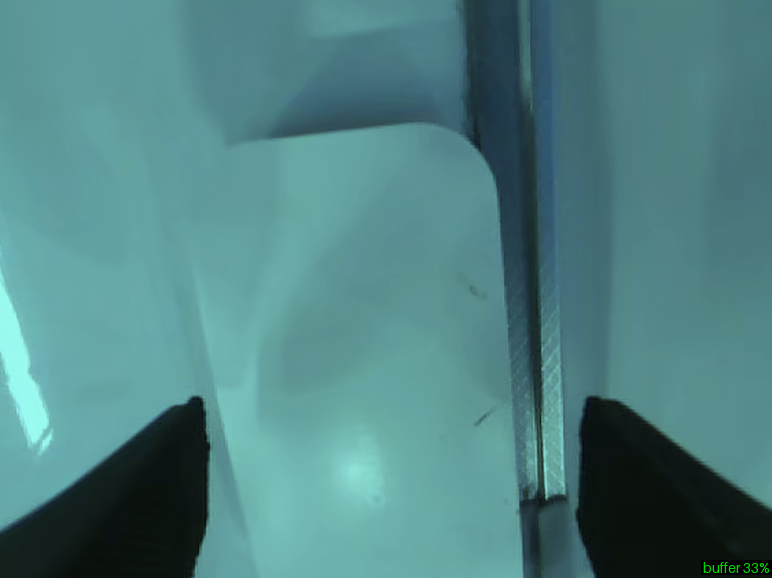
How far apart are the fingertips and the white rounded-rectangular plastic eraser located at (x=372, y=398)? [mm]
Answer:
20
